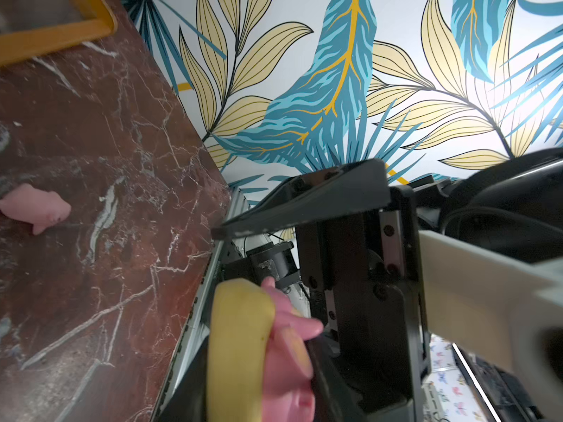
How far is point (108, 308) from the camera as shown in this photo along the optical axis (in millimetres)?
242

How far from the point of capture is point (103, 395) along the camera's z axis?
0.698 ft

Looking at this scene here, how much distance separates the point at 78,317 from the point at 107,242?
0.081 m

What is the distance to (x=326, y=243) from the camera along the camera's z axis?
0.520 ft

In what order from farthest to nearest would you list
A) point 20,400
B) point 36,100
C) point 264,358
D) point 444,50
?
point 444,50
point 36,100
point 20,400
point 264,358

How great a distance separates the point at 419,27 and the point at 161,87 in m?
0.562

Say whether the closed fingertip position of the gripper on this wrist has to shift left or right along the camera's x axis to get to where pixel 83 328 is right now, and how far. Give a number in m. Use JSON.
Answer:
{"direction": "left", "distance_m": 0.185}

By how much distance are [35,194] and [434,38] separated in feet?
2.369

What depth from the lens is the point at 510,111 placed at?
2.018ft

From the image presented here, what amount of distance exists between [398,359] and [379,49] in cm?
60.0

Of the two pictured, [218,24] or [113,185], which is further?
[218,24]

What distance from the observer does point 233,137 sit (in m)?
0.640

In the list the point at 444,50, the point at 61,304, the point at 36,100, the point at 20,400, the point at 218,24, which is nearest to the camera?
the point at 20,400

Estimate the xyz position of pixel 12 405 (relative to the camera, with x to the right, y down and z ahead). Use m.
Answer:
(-0.198, 0.135, 0.156)

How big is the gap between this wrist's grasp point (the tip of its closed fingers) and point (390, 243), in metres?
0.085

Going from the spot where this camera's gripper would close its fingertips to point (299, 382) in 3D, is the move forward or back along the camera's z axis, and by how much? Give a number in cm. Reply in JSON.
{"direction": "back", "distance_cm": 1.9}

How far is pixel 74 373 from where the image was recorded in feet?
0.644

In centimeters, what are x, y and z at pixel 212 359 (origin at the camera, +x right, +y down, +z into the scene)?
(-2.2, 4.3, 7.2)

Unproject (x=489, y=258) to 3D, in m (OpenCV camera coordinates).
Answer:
(0.085, 0.018, 0.106)

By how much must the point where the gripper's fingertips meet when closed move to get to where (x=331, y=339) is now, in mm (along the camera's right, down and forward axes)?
(43, 32, 72)

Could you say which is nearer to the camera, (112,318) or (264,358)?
(264,358)

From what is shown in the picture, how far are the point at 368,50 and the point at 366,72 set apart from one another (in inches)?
1.60

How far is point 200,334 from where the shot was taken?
361 millimetres

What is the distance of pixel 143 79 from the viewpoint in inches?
17.36

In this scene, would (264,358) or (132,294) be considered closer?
(264,358)

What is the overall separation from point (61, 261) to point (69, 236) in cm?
2.7

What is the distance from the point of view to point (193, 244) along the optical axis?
0.423 meters
